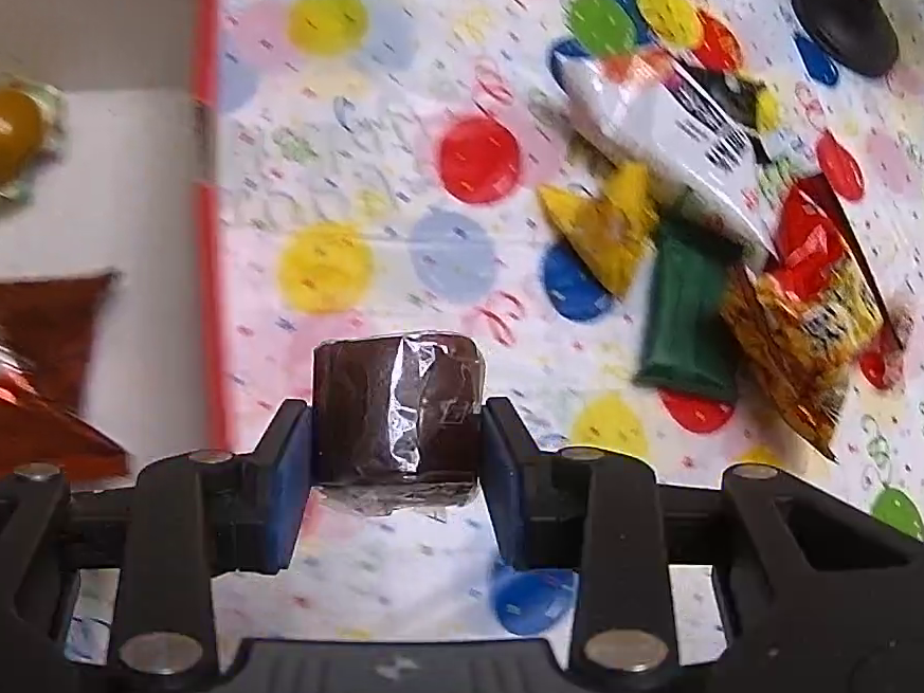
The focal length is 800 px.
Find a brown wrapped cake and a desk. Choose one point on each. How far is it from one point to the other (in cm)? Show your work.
Brown wrapped cake: pixel (397, 409), depth ~ 14.4 cm
Desk: pixel (360, 119), depth ~ 38.0 cm
Offset in the image plane ~ 8.9 cm
Depth offset = 38.0 - 14.4 = 23.6 cm
Straight-line distance = sqrt(offset in the image plane**2 + depth offset**2) = sqrt(8.9**2 + 23.6**2) = 25.2 cm
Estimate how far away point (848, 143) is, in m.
0.444
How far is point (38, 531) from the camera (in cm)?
8.0
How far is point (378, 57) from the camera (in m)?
0.401
